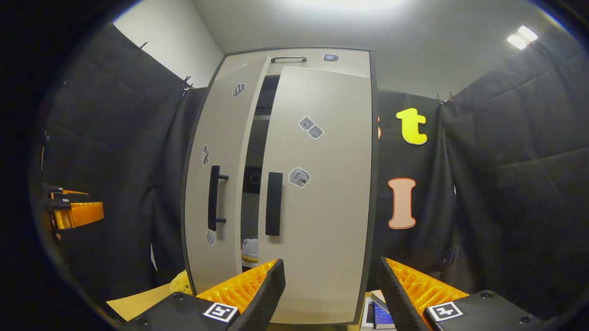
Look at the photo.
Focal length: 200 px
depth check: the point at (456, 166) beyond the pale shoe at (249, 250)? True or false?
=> true
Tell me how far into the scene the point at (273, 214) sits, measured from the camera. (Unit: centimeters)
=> around 36.7 centimeters
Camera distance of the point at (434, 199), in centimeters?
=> around 92.1 centimeters
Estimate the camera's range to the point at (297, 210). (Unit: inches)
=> around 15.3 inches
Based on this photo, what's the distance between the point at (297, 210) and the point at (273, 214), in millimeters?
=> around 51 millimeters
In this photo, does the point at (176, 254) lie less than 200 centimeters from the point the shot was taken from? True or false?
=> true
